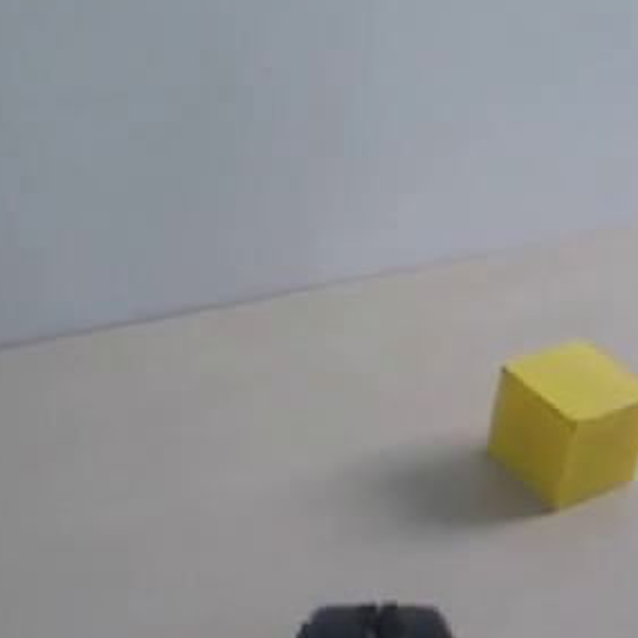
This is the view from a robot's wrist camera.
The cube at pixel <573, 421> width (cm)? About 9.7 cm
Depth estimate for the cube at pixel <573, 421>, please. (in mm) About 571 mm
